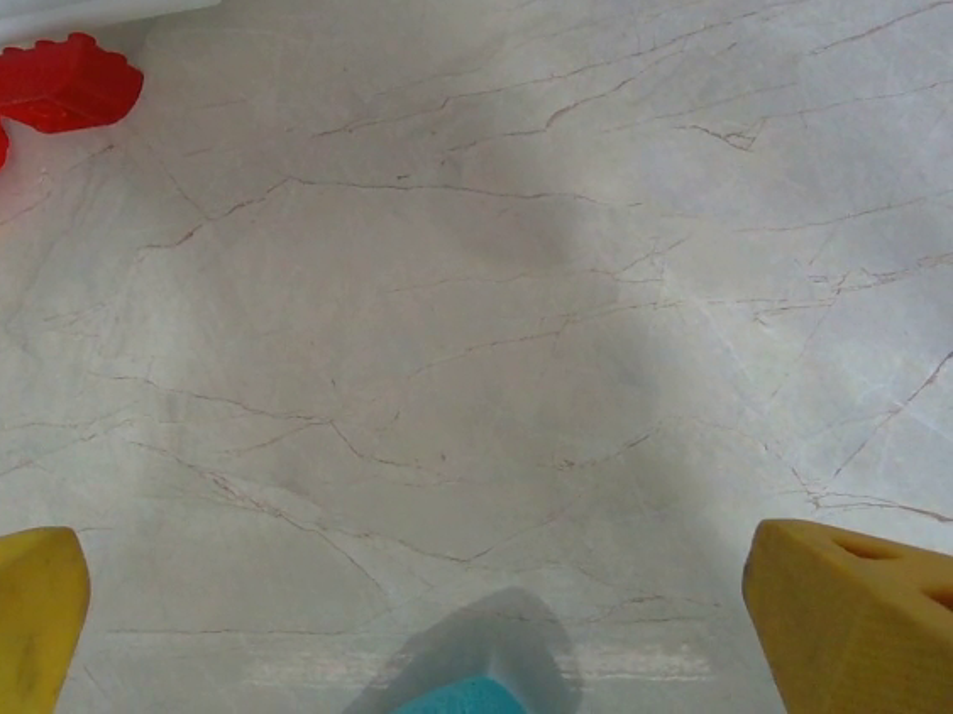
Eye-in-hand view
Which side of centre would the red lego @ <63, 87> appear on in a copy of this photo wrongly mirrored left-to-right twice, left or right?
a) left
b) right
a) left
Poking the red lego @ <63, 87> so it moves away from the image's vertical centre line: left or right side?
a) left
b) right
b) right
